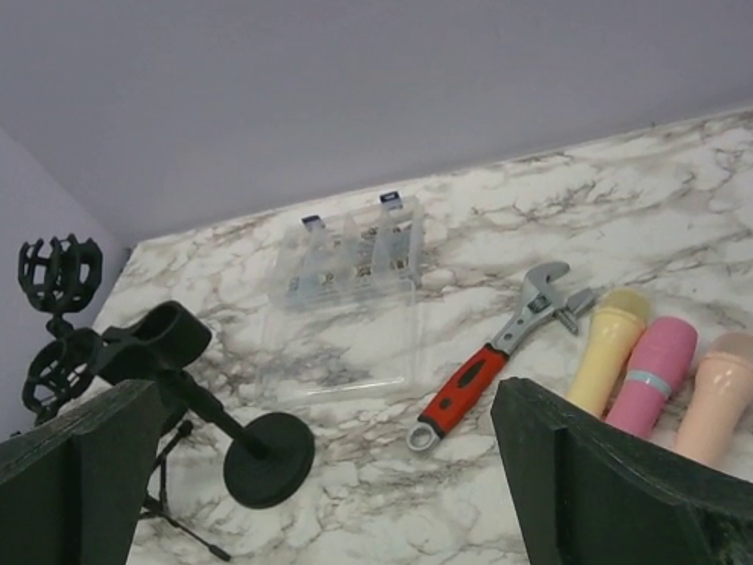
Question: The pink microphone at column 661, row 357 within 60 centimeters of the fingers' ends? True or false?
Answer: true

